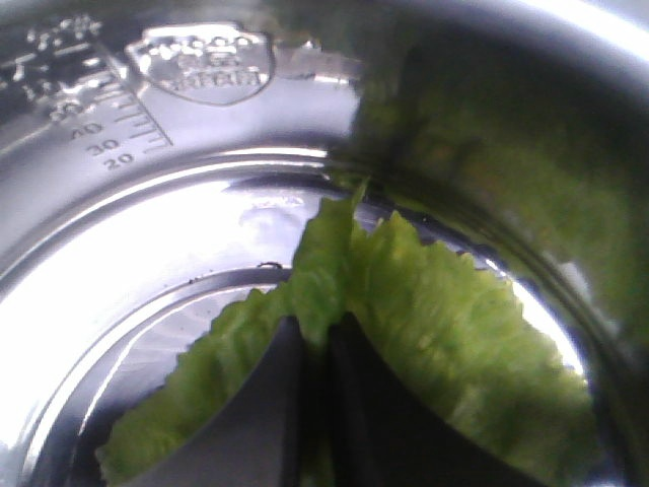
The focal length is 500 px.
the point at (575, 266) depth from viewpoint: 4.9 inches
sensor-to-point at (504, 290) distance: 5.0 inches
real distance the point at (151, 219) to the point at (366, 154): 2.6 inches
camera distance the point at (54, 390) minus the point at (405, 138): 0.9 inches
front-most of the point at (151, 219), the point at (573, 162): The point at (573, 162)
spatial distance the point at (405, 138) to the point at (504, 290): 1.8 inches
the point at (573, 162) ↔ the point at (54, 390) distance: 5.9 inches
